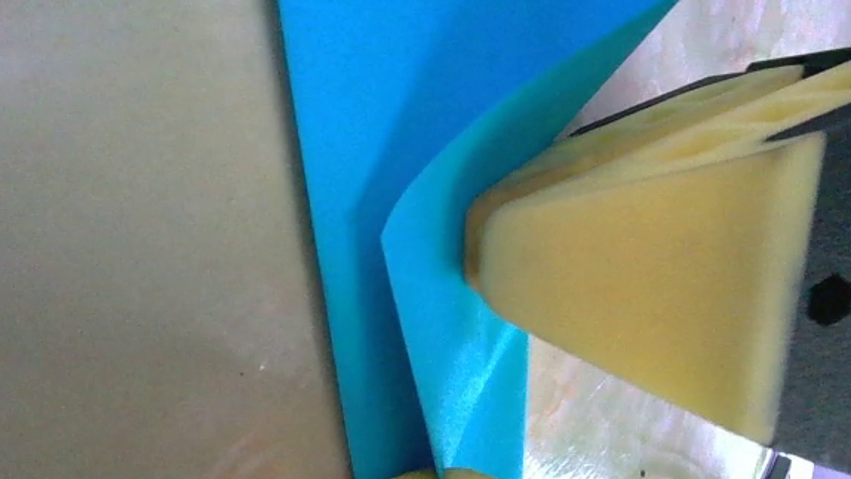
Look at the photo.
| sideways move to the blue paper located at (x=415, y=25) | Left 0.004 m |
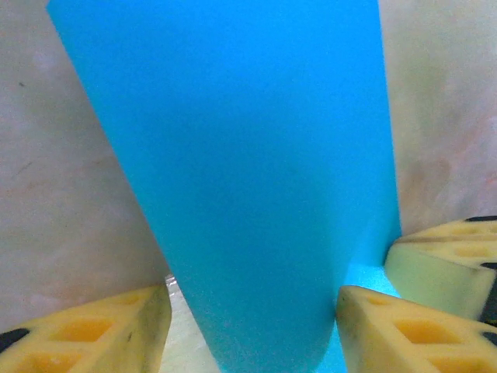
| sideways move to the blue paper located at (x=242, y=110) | Left 0.003 m |
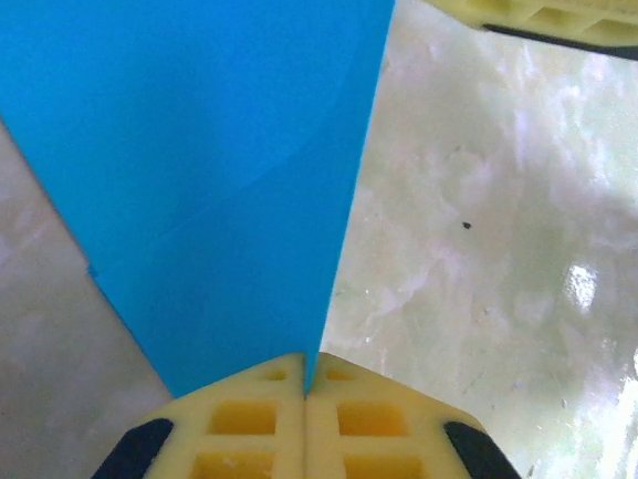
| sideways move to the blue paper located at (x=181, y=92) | Left 0.025 m |
